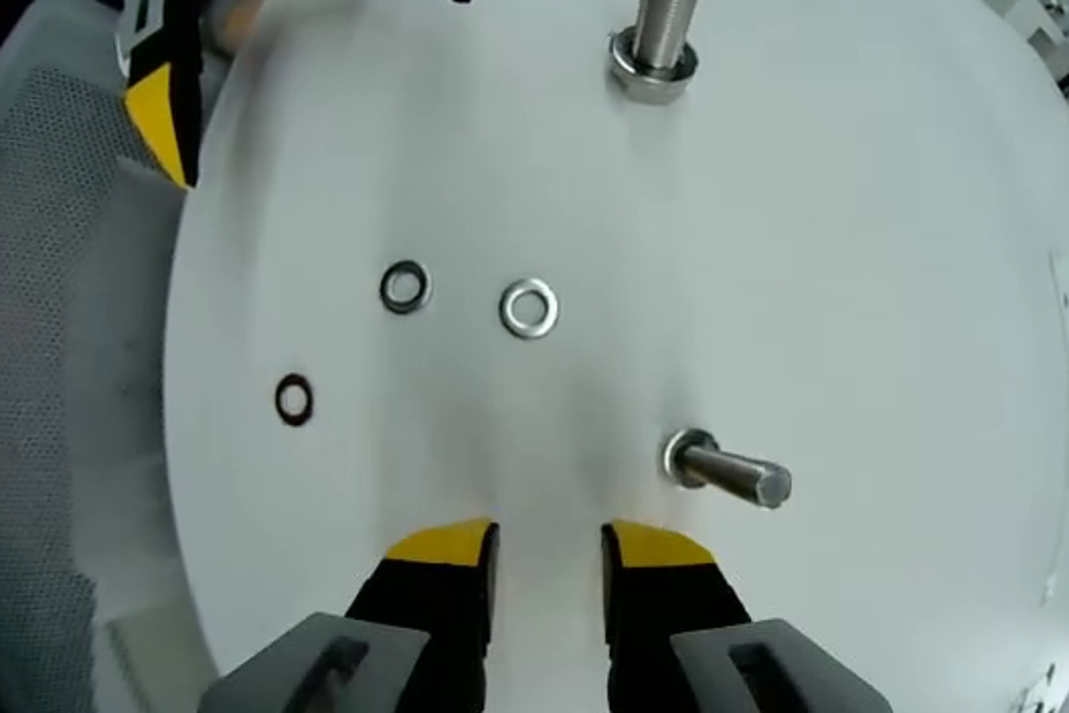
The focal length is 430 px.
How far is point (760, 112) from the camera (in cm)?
14.9
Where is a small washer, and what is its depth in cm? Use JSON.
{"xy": [527, 329], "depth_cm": 13.8}
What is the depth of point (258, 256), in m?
0.149
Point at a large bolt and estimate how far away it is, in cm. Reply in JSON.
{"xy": [652, 59], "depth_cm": 13.2}
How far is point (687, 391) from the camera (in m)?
0.133
